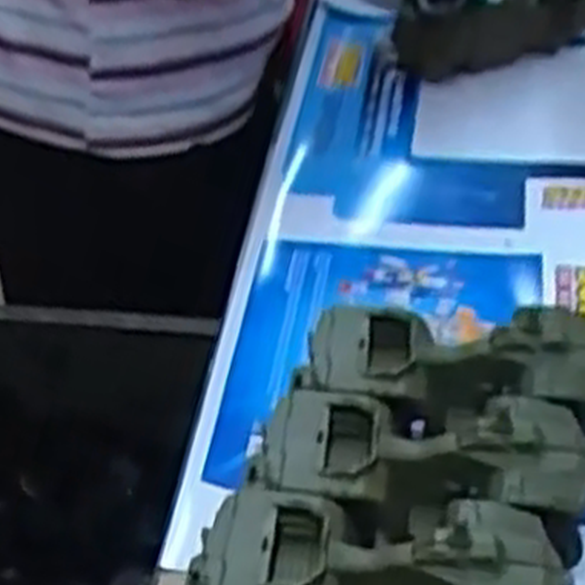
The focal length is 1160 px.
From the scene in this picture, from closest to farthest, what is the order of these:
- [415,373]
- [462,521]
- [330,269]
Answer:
[462,521] < [415,373] < [330,269]

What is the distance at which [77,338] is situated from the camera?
0.937 metres

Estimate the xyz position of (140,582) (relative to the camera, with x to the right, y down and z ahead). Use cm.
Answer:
(-12.1, 23.2, 90.6)

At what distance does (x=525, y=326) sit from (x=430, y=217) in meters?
0.269

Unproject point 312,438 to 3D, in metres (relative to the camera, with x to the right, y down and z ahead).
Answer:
(0.011, 0.082, 0.650)

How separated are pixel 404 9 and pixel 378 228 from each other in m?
0.243

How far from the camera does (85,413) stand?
974mm

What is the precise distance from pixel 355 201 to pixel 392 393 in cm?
30.4

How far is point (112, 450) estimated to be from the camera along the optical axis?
989mm

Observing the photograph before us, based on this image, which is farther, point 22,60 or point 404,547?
point 22,60

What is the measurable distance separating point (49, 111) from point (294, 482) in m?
0.436

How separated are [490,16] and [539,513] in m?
0.541

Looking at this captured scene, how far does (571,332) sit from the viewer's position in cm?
70.2

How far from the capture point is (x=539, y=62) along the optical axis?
1.071 metres

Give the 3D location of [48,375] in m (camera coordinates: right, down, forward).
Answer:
(-0.206, 0.069, 0.965)

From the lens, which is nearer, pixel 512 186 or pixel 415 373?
pixel 415 373

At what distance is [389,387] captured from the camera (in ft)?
2.242

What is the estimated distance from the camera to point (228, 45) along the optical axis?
944 mm

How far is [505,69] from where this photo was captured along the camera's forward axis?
1.087 m

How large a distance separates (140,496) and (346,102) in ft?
1.255

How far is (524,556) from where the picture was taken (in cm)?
57.5

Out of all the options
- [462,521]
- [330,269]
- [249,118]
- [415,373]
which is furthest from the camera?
[249,118]
